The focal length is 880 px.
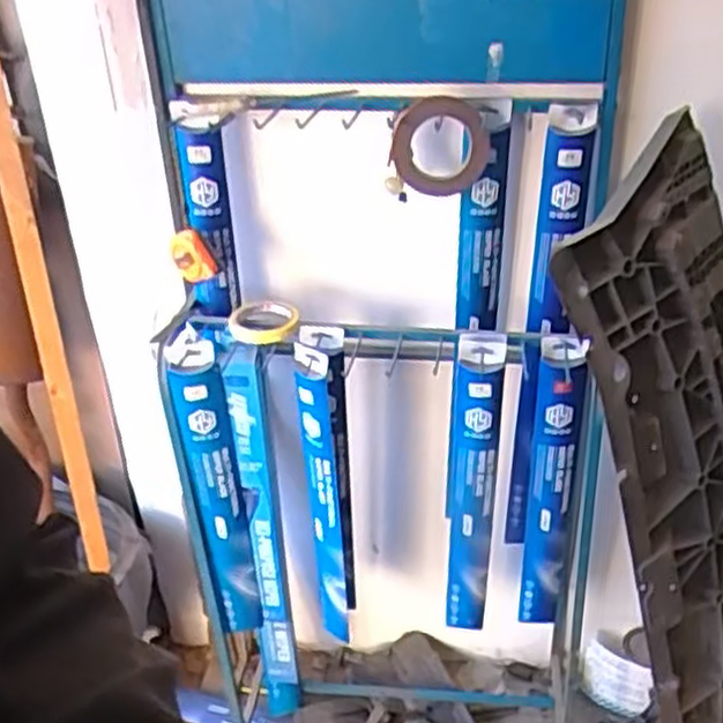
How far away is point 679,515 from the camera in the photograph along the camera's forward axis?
1.212 m

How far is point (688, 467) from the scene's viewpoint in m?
1.196

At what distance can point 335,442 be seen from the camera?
4.149ft

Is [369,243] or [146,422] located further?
[146,422]

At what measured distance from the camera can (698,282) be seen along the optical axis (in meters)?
1.123

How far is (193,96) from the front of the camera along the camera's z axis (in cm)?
115.3

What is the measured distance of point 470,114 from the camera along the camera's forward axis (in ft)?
3.575

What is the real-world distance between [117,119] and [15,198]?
0.220 m

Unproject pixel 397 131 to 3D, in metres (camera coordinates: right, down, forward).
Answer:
(0.046, -0.282, 1.125)

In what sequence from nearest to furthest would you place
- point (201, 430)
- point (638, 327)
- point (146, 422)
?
point (638, 327) → point (201, 430) → point (146, 422)

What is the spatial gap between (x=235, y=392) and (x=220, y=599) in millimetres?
389

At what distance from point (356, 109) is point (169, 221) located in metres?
0.292

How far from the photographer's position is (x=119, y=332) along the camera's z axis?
1.435 meters

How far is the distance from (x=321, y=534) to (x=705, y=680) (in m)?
0.637

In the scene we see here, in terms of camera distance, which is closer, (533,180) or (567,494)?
(533,180)

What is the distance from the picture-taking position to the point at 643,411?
1146mm

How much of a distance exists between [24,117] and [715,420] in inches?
44.15

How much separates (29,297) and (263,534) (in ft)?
1.669

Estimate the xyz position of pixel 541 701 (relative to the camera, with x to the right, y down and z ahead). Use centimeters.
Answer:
(34.0, 64.3, 161.0)

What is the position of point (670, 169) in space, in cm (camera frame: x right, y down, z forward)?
(36.6, -22.6, 106.4)

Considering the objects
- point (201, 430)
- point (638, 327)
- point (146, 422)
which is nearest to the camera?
point (638, 327)

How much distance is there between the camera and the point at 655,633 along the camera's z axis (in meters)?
1.230
